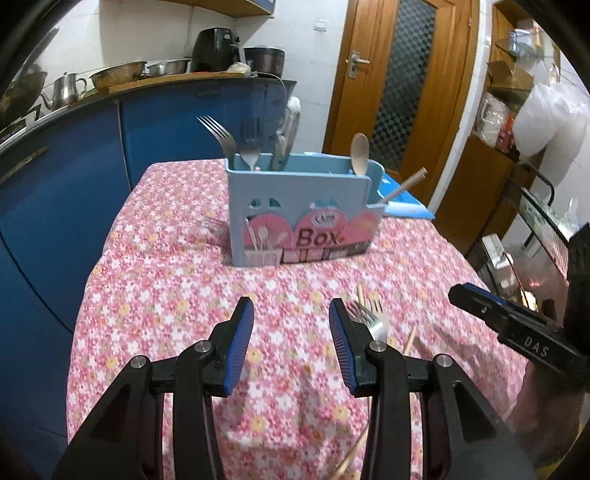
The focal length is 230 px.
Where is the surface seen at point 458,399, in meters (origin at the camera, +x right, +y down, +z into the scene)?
(0.051, 0.047, 0.044)

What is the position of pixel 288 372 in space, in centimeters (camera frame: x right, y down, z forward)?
(-0.5, 10.6, 17.1)

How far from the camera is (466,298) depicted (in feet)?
0.472

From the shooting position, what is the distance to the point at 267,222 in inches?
8.92

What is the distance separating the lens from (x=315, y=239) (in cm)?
25.3

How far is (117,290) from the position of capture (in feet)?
0.645

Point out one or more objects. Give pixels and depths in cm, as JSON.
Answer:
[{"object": "blue utensil box", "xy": [299, 218], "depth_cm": 23.1}, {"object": "wooden door", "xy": [402, 74], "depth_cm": 96.4}, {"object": "metal fork", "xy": [369, 318], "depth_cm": 21.6}, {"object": "floral tablecloth", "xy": [177, 281], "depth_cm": 22.4}]

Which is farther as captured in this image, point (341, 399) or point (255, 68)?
point (255, 68)

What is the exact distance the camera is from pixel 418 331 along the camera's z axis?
0.213 metres

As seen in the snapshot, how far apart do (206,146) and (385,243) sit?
735mm

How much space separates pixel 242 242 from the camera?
240 millimetres

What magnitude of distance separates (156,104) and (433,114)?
58.33 inches

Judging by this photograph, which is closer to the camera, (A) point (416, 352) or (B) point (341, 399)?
(B) point (341, 399)

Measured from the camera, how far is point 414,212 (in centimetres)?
40.8

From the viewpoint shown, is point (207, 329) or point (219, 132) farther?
point (219, 132)

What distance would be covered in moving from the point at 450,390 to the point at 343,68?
1.539 m

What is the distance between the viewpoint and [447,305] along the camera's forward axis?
0.243m

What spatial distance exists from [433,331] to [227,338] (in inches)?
9.29
